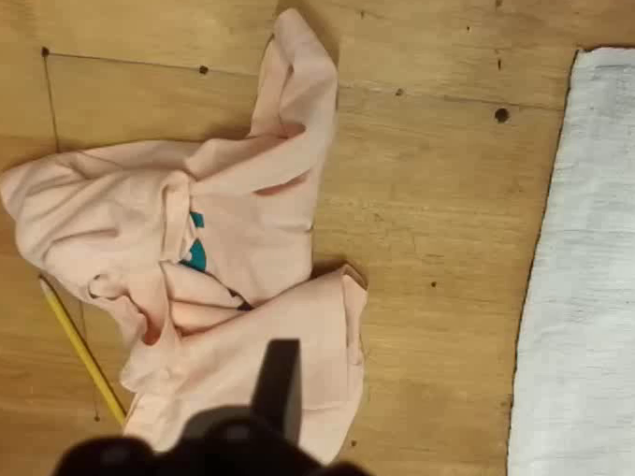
[INFO] the yellow pencil at column 80, row 350 camera depth: 0.572 m.
[INFO] camera range to the point at column 40, row 38: 0.464 m.
[INFO] the point at column 469, row 87 distance from viewpoint: 0.447 m.
[INFO] the point at column 50, row 401 camera depth: 0.605 m.
[INFO] estimated 3D distance, the yellow pencil at column 80, row 350 to the point at column 224, row 94: 0.252 m.
[INFO] the point at column 180, row 53 distance to camera: 0.458 m.
[INFO] the point at column 218, row 141 camera range: 0.472 m.
[INFO] real distance the point at column 40, row 38 to the point at column 436, row 317: 0.337 m.
